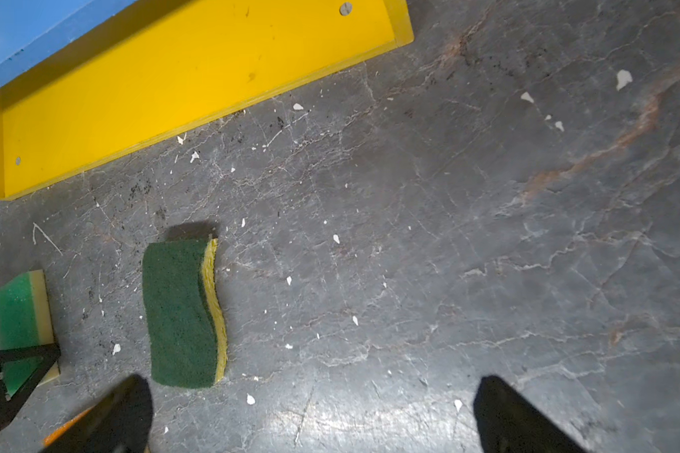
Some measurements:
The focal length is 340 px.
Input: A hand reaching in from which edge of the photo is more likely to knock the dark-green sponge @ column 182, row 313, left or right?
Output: Left
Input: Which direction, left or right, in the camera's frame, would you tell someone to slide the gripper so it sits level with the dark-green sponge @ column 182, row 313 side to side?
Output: Left
